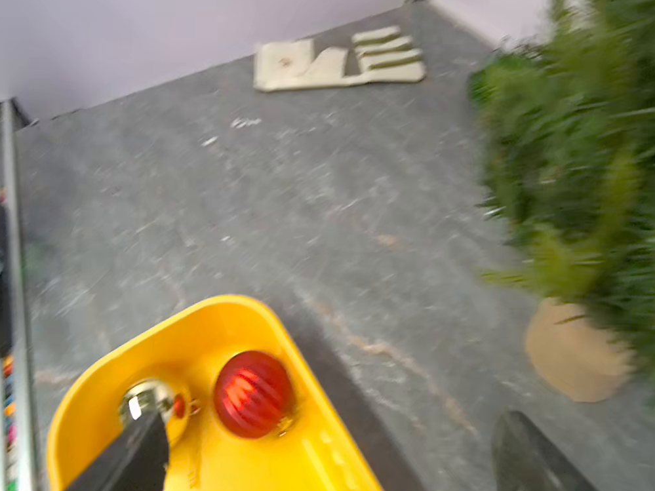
**Question:** Before the grasp: does the ribbed red ornament @ [254, 387] fit within a 7.8 cm grip aperture? Yes or no?
**Answer:** yes

**Question:** How far away from the viewer does the ribbed red ornament @ [254, 387] sit?
**Answer:** 31.8 cm

